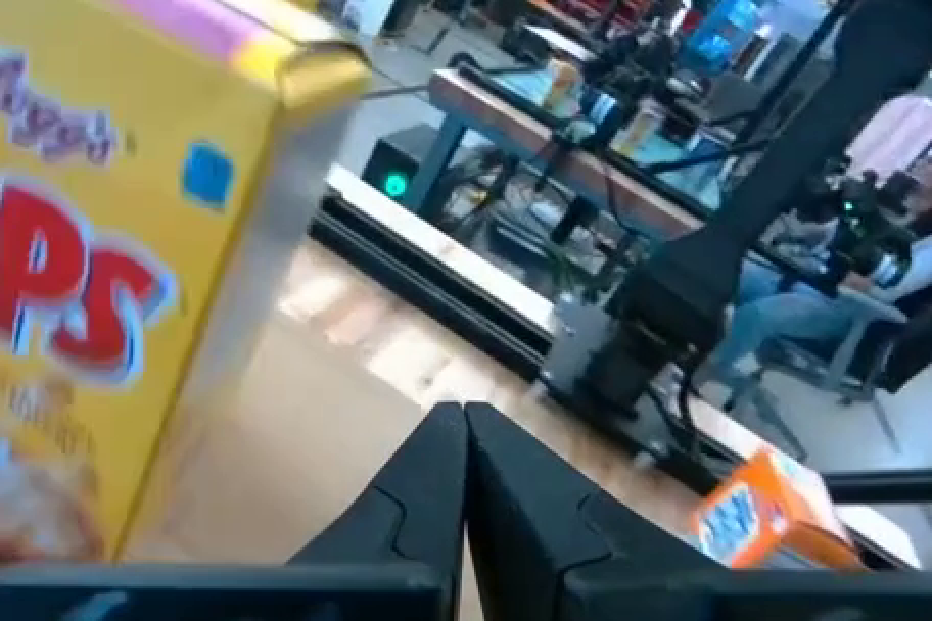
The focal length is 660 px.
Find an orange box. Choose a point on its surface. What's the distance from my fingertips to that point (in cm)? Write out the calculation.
Where the fingertips would meet: at (470, 436), depth ≈ 11.0 cm
Orange box: at (765, 519), depth ≈ 38.5 cm
Forward = object depth − fingertip depth = 38.5 − 11.0 = 27.5 cm
Right of the fingertips ≈ 19.9 cm
Down from the fingertips ≈ 9.8 cm
Straight-line distance = √(forward² + right² + down²) = √(27.5² + 19.9² + 9.8²) = 35.3 cm
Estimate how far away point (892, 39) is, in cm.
46.6
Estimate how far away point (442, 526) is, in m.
0.065
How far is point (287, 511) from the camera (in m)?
0.186
